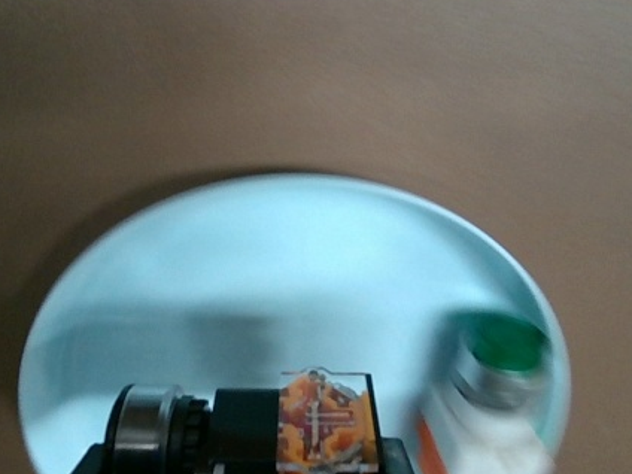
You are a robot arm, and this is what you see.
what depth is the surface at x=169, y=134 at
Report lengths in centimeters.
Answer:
16.7 cm
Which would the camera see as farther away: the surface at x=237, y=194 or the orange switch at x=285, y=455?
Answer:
the surface at x=237, y=194
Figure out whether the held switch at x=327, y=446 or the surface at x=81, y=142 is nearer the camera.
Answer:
the held switch at x=327, y=446
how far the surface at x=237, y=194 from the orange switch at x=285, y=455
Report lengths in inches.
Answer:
3.0 in
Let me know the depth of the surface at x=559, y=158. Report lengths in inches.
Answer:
7.1 in
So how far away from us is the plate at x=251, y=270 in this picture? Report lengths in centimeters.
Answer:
18.5 cm
